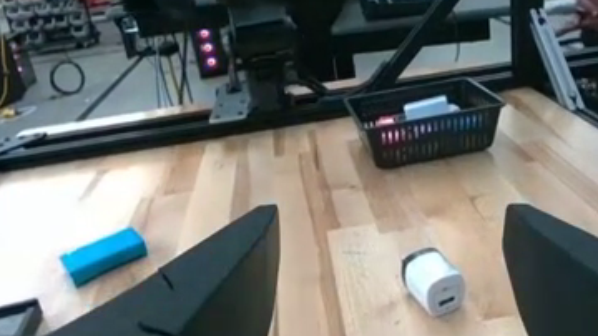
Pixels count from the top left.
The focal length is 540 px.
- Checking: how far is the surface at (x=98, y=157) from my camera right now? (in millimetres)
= 730
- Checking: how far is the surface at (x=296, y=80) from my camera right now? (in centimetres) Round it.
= 76
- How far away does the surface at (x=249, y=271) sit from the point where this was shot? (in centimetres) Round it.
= 8
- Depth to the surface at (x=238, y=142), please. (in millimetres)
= 703
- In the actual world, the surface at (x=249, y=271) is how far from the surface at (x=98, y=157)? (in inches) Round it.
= 27
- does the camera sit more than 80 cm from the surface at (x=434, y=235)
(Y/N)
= N
